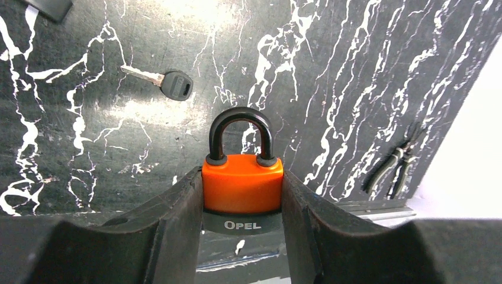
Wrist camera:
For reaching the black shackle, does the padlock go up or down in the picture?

up

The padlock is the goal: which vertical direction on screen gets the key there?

down

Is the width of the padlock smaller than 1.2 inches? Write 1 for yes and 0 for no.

0

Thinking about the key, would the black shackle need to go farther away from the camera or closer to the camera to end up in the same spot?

farther

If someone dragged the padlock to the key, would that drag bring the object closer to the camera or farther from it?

farther

